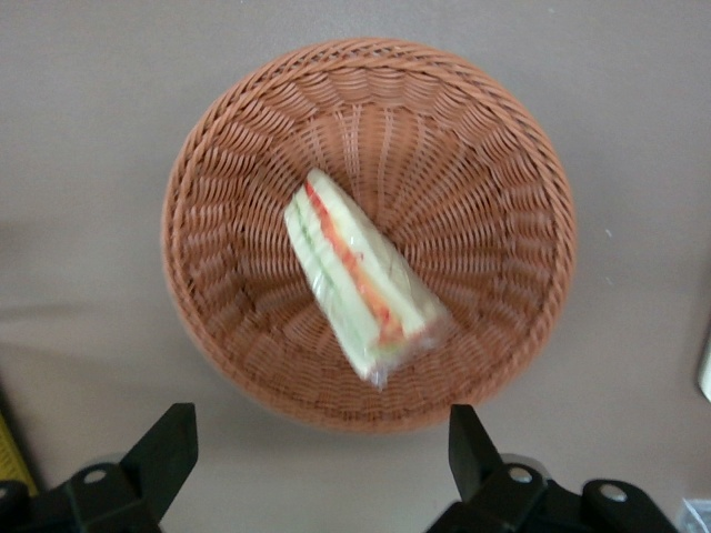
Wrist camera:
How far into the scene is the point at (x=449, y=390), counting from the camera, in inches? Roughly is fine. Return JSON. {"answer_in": 14}
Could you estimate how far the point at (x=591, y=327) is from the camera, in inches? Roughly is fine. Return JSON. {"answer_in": 15}
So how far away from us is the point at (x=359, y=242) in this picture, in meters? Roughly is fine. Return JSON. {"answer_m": 0.27}
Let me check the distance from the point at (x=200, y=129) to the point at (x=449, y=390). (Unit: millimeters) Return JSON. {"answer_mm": 272}
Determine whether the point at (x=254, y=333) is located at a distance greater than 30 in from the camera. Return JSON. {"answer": false}
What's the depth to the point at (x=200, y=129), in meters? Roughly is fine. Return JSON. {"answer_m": 0.28}
